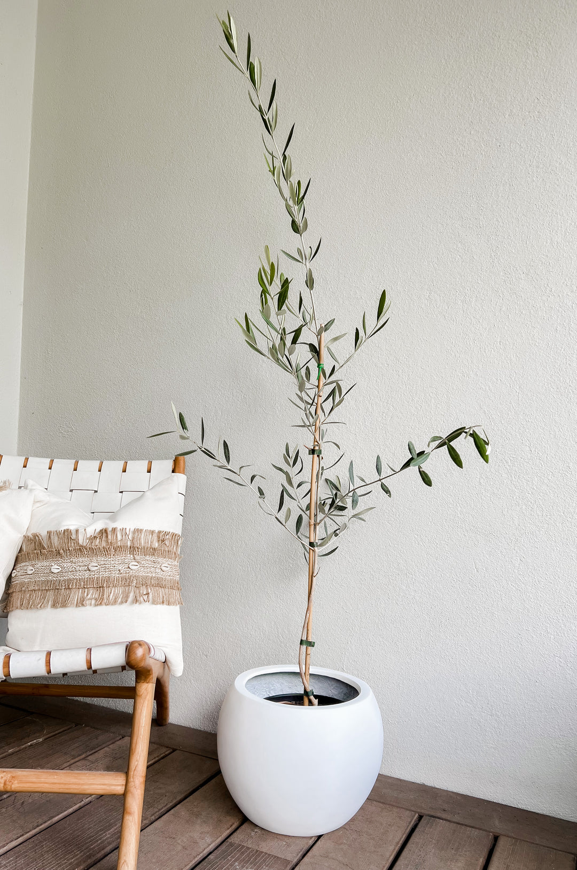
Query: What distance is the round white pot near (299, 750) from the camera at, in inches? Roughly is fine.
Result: 73
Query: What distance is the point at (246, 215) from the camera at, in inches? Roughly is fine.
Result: 97
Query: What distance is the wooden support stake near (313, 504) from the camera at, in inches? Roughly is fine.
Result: 82
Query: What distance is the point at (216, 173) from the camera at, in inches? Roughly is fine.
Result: 100
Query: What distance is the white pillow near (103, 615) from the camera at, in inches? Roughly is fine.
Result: 79
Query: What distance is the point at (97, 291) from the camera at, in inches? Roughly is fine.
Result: 108
